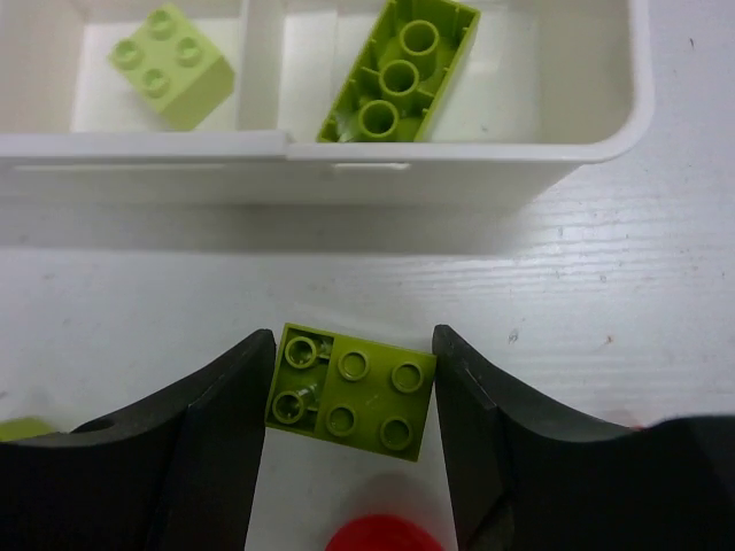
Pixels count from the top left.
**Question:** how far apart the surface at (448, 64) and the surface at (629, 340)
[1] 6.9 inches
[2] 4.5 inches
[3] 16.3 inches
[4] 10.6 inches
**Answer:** 2

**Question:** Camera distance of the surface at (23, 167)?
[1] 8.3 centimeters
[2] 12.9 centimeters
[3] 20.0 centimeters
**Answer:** 2

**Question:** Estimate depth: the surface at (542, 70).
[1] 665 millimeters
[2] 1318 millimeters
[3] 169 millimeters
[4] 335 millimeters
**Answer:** 3

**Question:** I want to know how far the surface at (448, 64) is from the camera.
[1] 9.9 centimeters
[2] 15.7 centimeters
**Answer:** 2

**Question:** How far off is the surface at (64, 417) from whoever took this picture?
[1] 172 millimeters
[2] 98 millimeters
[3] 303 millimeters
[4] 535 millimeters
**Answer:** 1

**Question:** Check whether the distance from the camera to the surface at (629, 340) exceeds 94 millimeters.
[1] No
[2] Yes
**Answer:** 2

